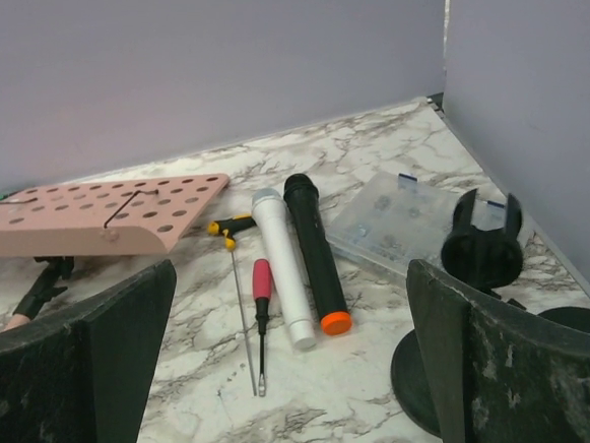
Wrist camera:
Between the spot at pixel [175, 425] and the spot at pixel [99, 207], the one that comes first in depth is the spot at pixel [175, 425].
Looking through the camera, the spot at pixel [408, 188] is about 0.511 m away.
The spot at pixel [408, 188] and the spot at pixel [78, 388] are 0.471 m apart.
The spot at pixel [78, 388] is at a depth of 0.090 m.
